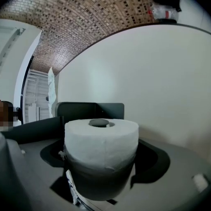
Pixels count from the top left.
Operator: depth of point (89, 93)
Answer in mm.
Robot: 188
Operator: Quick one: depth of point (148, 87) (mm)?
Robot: 106
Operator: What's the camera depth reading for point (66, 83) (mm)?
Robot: 283
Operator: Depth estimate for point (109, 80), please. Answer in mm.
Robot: 149
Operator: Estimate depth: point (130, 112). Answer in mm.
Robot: 127
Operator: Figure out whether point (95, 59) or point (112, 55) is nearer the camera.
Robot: point (112, 55)
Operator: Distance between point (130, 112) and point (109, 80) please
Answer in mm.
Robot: 91
